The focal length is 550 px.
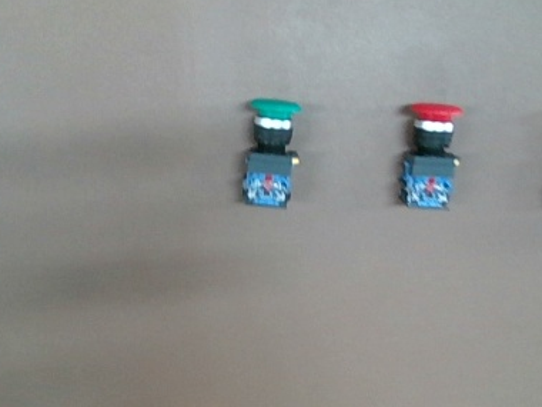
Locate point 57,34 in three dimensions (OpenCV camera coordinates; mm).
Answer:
(-156, -123, 409)

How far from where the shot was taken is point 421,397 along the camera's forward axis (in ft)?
1.58

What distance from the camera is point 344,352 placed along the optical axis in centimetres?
46.9

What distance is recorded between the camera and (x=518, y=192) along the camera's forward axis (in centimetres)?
44.7

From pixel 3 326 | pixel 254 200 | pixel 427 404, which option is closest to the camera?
pixel 254 200

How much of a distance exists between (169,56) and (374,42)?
0.505 ft

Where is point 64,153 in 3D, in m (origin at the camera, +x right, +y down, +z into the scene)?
(-0.158, -0.038, 0.426)

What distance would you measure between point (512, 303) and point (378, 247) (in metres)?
0.13

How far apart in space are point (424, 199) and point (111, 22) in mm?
266

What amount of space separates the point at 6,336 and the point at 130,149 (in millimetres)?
190

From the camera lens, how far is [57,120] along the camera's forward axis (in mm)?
421

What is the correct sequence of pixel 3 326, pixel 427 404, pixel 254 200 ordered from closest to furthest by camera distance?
1. pixel 254 200
2. pixel 3 326
3. pixel 427 404

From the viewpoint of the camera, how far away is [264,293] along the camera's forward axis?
45.6 cm

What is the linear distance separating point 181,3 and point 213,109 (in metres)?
0.08

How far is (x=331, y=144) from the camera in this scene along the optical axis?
433 mm

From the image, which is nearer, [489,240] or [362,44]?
[362,44]

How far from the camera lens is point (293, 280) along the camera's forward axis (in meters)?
0.45

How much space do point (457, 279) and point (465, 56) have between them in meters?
0.18

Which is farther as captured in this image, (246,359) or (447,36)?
(246,359)

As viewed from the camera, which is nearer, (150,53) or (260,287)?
(150,53)

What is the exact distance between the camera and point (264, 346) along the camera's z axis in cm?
46.5

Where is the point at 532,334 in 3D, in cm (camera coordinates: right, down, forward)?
(22.9, 11.5, 47.3)

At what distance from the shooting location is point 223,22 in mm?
412
